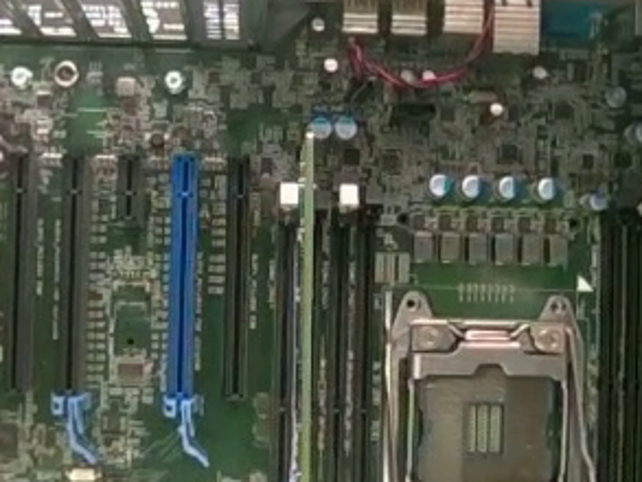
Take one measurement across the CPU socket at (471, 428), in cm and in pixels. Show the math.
True span ≈ 7.7 cm
Opposite edges: (384, 428), (583, 428)
Span in the image = 583 − 384 = 199 px
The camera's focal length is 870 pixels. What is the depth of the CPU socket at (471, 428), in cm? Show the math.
Depth = focal length × true span / span in the image = 870 × 7.7 / 199 = 33.7 cm
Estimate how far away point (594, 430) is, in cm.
33.2
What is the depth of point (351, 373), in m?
0.330
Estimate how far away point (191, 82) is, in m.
0.334
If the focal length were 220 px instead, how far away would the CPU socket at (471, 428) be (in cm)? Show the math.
Depth = focal length × true span / span in the image = 220 × 7.7 / 199 = 8.5 cm
